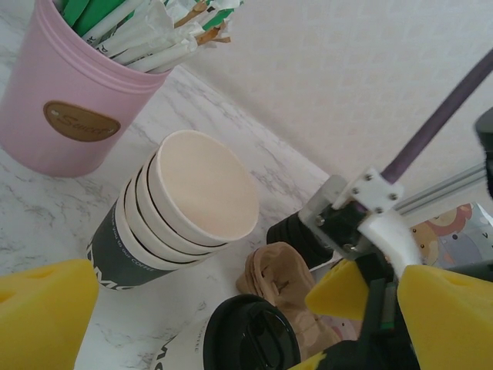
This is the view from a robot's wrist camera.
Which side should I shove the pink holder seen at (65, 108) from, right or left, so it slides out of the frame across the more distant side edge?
left
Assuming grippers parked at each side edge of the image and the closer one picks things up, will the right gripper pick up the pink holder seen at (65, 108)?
no
